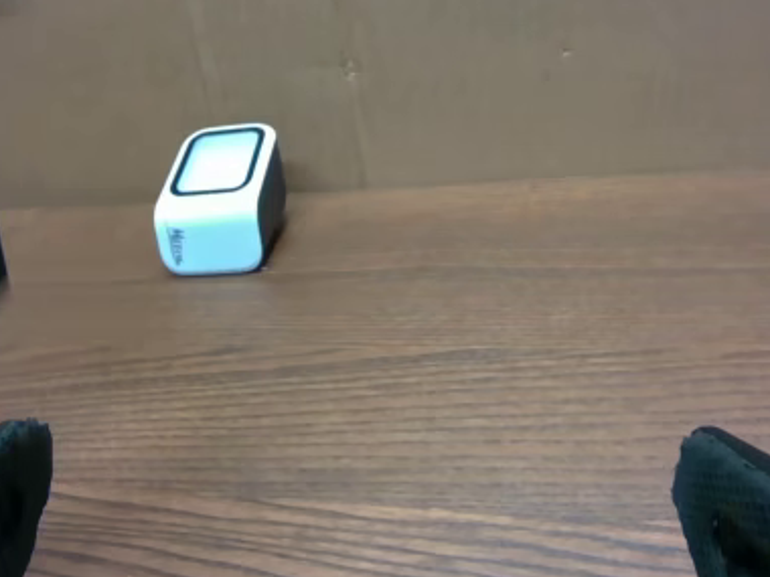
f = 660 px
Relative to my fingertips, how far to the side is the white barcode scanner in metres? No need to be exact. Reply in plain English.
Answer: That's 0.12 m to the left.
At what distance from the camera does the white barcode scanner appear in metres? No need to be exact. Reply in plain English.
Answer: Looks like 0.52 m.
